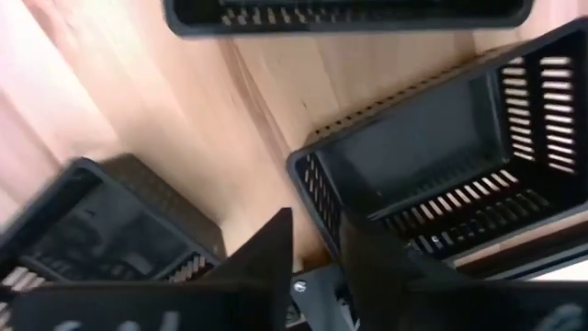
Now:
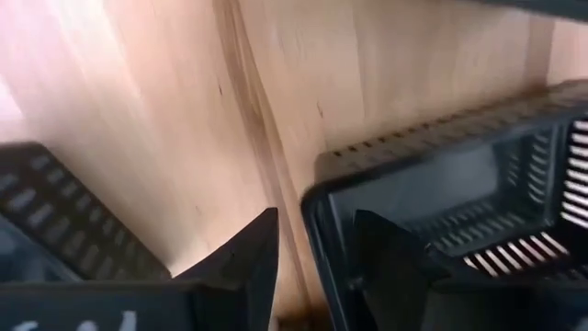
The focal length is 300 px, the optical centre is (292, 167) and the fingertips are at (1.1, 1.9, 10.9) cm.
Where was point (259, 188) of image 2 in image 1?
[271, 165]
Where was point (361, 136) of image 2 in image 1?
[337, 117]
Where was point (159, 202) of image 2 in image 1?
[205, 181]
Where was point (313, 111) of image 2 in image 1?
[299, 105]
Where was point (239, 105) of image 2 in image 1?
[247, 108]
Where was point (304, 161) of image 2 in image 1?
[298, 140]
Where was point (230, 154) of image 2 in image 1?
[247, 144]
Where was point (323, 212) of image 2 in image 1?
[306, 172]
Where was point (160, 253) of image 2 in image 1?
[212, 216]
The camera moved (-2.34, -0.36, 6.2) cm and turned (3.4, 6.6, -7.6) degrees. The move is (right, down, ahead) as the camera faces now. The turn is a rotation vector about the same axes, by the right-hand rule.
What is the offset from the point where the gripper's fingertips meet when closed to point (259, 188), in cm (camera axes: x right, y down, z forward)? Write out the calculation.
Same point in image 1: (271, 165)
Lens distortion: small
With the camera's turn undone = (271, 165) rotated by (-3.4, -6.6, 7.6) degrees = (235, 178)
Disparity in x = 235 - 259 = -24 px
Pixels from centre = 235 - 292 = -57 px
Depth = (focal length · move right - pixels from centre · move ahead) / disparity = (300 · (-2.34) - (-57) · 6.2) / (-24) = (-702 - (-353.4)) / (-24) = -348.6 / (-24) = 14.5 cm
Right of the camera = (x - centre x) · depth / focal length = (259 - 292) · 14.5 / 300 = -1.6 cm
Down from the camera = (y - centre y) · depth / focal length = (188 - 167) · 14.5 / 300 = 1.0 cm
From the fingertips = (right, down, depth) - fingertips = (-1.6, 1.0, 14.5) - (1.1, 1.9, 10.9) = (-2.7, -0.9, 3.6) cm
Between the fingers? no
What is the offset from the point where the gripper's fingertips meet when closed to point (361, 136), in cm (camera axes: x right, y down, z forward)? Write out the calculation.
Same point in image 1: (337, 117)
Lens distortion: small
With the camera's turn undone = (337, 117) rotated by (-3.4, -6.6, 7.6) degrees = (307, 140)
Disparity in x = 307 - 361 = -54 px
Pixels from centre = 307 - 292 = 15 px
Depth = (focal length · move right - pixels from centre · move ahead) / disparity = (300 · (-2.34) - 15 · 6.2) / (-54) = (-702 - 93) / (-54) = -795 / (-54) = 14.7 cm
Right of the camera = (x - centre x) · depth / focal length = (361 - 292) · 14.7 / 300 = 3.4 cm
Down from the camera = (y - centre y) · depth / focal length = (136 - 167) · 14.7 / 300 = -1.5 cm
From the fingertips = (right, down, depth) - fingertips = (3.4, -1.5, 14.7) - (1.1, 1.9, 10.9) = (2.3, -3.4, 3.8) cm
Between the fingers? no
